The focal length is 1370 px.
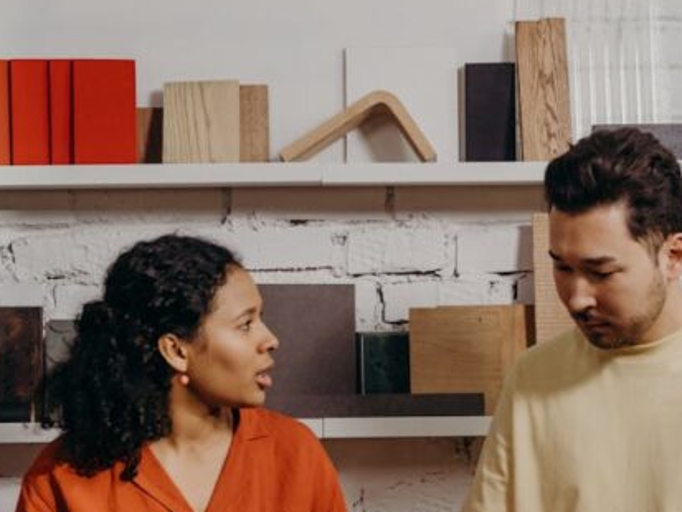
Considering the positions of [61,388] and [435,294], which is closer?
[61,388]

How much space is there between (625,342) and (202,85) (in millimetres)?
908

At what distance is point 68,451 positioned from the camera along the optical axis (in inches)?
76.4

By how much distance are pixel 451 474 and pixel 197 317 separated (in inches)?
28.1

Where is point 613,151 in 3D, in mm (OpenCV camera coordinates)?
(359, -138, 1799)

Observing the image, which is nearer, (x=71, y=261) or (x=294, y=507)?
(x=294, y=507)

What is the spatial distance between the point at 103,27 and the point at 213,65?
0.21 m

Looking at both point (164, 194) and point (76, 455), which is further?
point (164, 194)

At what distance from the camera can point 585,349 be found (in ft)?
6.37

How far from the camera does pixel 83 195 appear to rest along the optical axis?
2.48m

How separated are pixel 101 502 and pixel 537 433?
0.62m

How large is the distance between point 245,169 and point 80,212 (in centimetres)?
35

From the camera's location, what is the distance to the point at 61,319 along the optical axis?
8.02 feet

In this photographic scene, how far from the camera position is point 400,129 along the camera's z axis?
7.97ft

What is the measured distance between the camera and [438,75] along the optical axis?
2434 mm

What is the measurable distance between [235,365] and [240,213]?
591 mm

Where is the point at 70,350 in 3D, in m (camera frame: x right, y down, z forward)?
(-0.41, 0.14, 2.07)

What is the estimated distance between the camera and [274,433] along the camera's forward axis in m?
2.01

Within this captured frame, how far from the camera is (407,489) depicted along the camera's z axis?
8.02ft

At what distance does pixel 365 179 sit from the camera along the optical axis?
92.2 inches

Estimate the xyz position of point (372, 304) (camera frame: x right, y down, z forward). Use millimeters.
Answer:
(57, 87, 2460)
